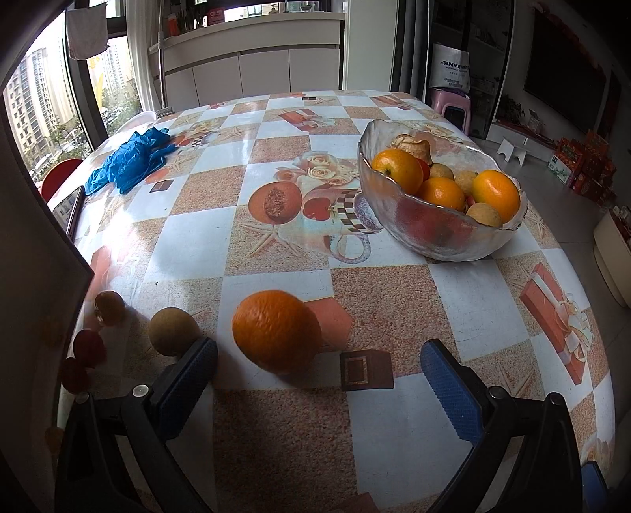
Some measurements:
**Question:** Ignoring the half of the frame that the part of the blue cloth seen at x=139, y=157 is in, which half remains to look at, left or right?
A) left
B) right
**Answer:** B

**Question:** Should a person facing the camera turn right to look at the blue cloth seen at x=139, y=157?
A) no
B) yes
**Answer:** B

